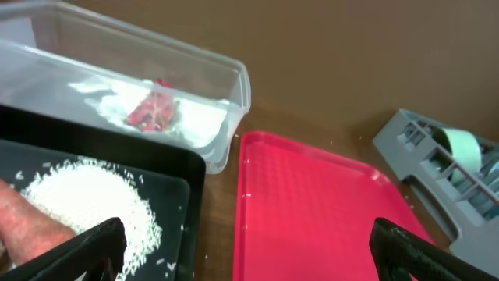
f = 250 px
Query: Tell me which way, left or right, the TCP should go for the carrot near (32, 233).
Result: Left.
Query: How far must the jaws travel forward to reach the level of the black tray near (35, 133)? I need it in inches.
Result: Roughly 7.1 in.
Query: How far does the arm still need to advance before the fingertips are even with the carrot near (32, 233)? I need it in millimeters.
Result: Roughly 62 mm.
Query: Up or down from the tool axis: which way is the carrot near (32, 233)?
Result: Down.
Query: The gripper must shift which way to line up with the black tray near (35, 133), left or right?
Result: Left.
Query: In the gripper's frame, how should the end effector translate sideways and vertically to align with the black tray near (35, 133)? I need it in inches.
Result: Left 9.3 in, then down 1.6 in.
